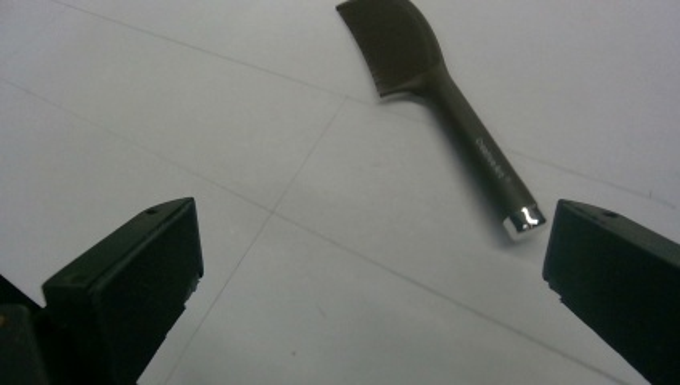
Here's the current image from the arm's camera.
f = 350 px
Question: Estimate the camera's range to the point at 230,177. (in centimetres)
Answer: 22

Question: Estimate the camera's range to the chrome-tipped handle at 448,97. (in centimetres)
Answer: 21

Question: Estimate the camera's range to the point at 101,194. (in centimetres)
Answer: 23

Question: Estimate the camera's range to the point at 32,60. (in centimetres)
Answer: 30

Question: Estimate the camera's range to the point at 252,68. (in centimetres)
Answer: 26

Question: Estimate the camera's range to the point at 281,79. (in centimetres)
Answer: 25

